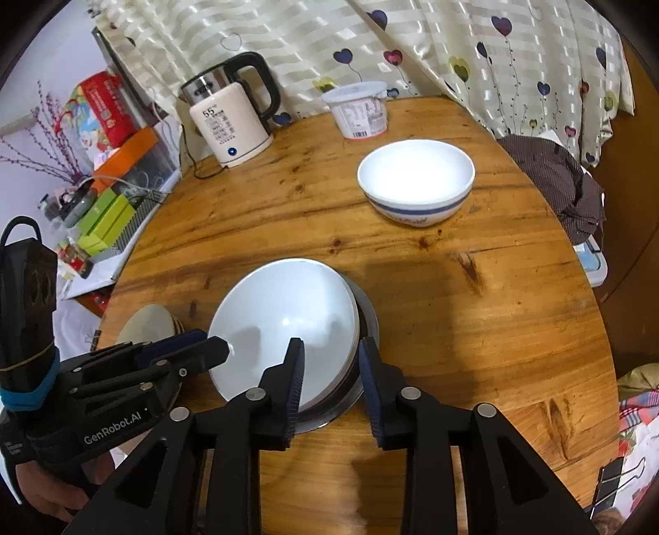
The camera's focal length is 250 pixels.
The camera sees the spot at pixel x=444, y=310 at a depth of 189 millimeters.
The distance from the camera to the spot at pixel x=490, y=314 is 173 millimeters.
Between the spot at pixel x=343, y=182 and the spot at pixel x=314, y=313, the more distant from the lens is the spot at pixel x=343, y=182.
